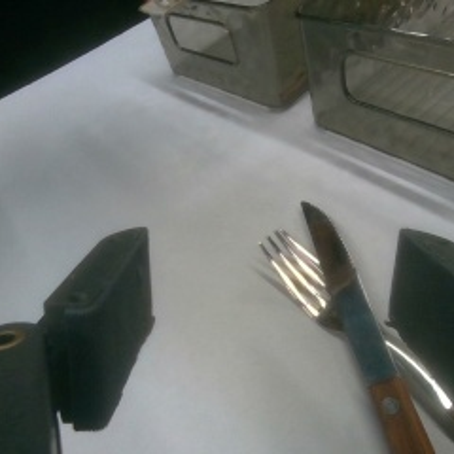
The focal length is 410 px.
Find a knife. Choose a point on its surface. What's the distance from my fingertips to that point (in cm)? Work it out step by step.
Where the fingertips would meet: at (266, 251), depth ≈ 11.2 cm
Knife: at (405, 434), depth ≈ 14.0 cm
Ahead = object depth - fingertip depth = 14.0 - 11.2 = 2.8 cm
Right of the fingertips ≈ 5.0 cm
Down from the fingertips ≈ 6.4 cm
Distance = √(ahead² + right² + down²) = √(2.8² + 5.0² + 6.4²) = 8.6 cm
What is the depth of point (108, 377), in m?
0.073
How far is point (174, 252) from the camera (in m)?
0.239
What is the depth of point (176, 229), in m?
0.250
